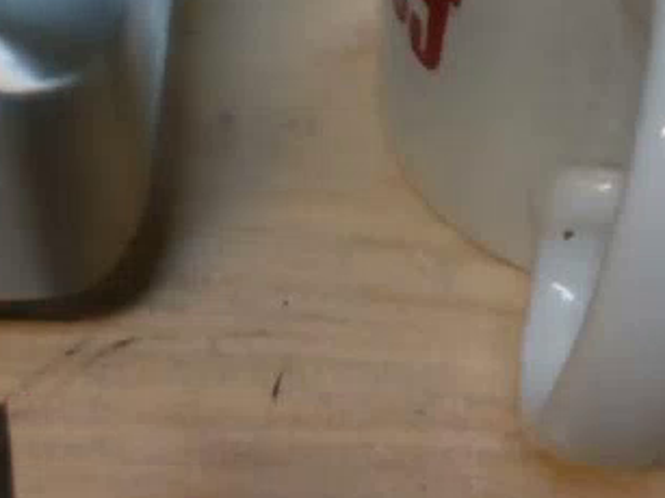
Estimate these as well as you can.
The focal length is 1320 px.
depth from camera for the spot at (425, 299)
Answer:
approx. 21.2 cm
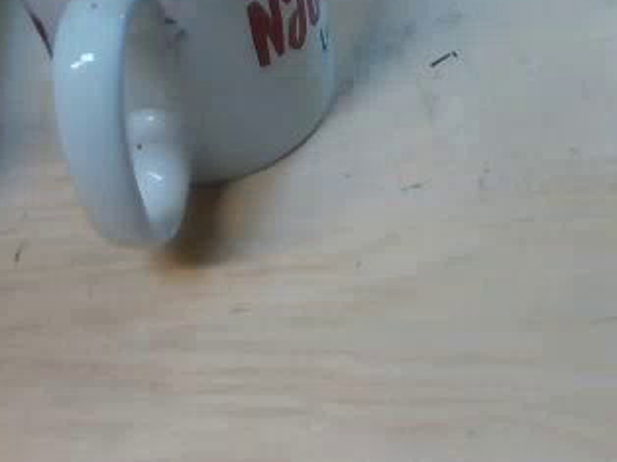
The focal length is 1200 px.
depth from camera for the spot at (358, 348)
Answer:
approx. 32.5 cm
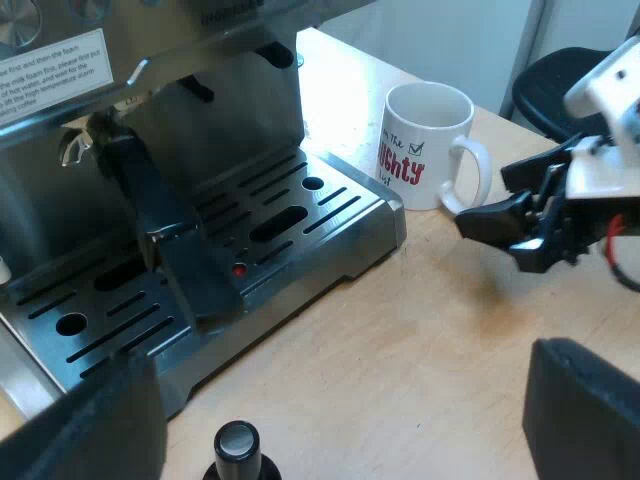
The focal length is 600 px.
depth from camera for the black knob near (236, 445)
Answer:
approx. 32.6 cm
